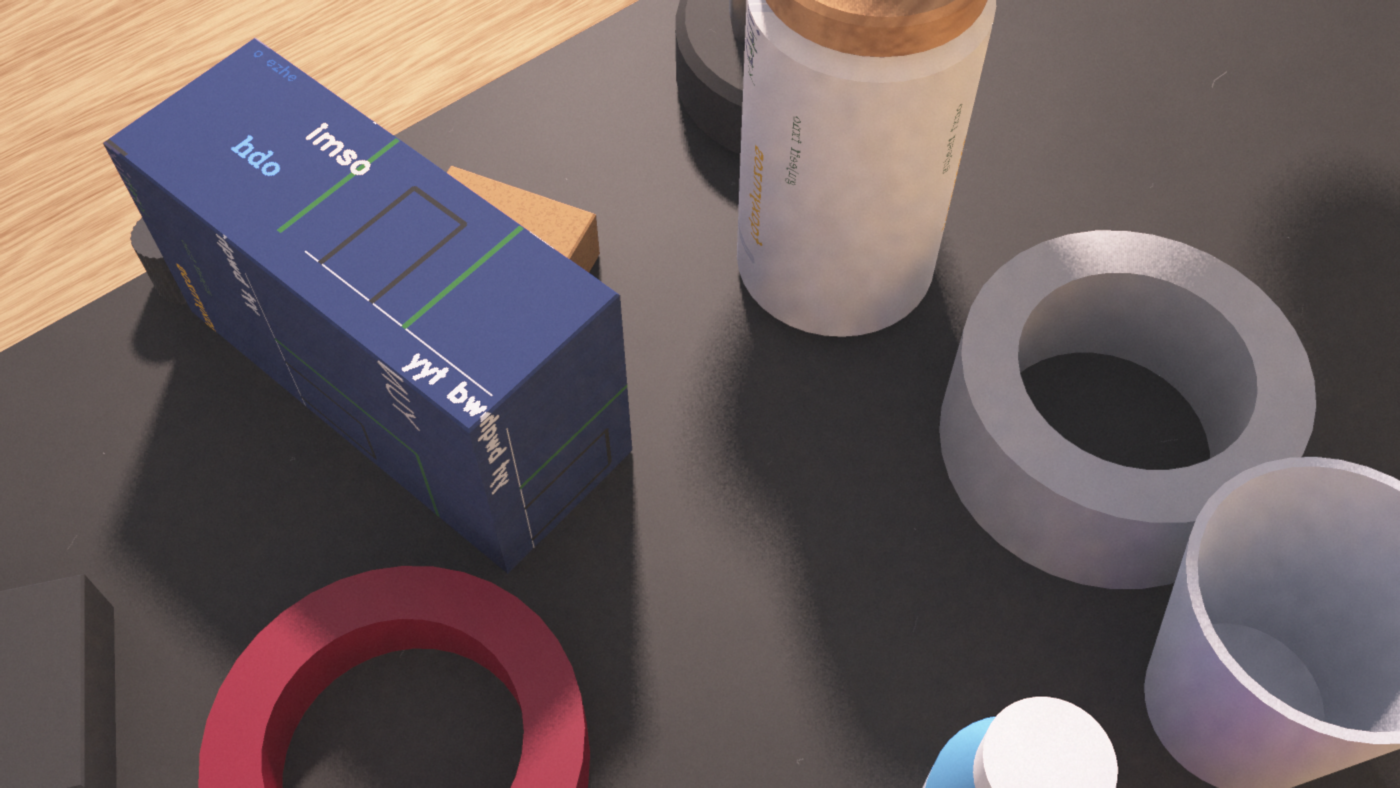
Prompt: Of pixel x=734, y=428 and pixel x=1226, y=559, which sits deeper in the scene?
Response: Pixel x=734, y=428.

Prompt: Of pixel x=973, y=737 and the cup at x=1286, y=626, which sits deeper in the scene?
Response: The cup at x=1286, y=626.

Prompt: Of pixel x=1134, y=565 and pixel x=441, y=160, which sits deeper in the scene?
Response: Pixel x=441, y=160.

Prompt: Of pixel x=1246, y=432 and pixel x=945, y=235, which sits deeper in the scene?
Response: Pixel x=945, y=235.

